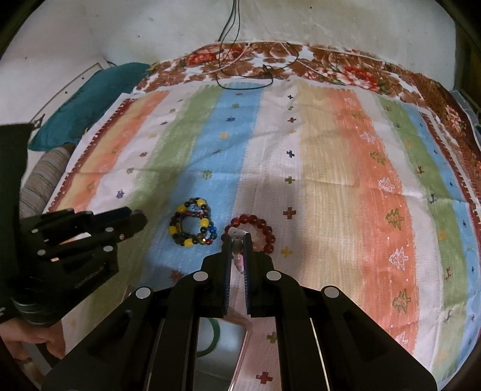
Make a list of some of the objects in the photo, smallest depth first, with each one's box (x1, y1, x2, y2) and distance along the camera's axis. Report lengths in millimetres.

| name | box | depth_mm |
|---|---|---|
| green bangle | [196, 318, 220, 358] | 188 |
| red bead bracelet | [221, 214, 276, 254] | 250 |
| striped tablecloth | [48, 76, 481, 390] | 255 |
| black and yellow bracelet | [168, 198, 218, 247] | 287 |

